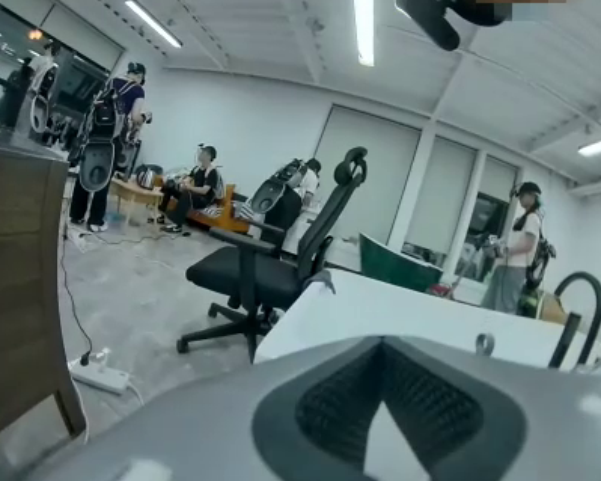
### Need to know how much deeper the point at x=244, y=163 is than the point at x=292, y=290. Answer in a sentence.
It's 2.76 metres farther away.

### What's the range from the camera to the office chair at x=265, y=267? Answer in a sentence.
I'd say 1.13 metres.

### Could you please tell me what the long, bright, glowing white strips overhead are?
Ceiling lights

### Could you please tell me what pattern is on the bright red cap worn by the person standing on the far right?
The cap worn by the person on the far right is black, not bright red.

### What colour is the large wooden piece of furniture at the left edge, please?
Brown

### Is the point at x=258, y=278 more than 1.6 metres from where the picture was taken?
nope

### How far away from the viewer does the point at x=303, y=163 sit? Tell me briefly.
Somewhere near 2.62 metres.

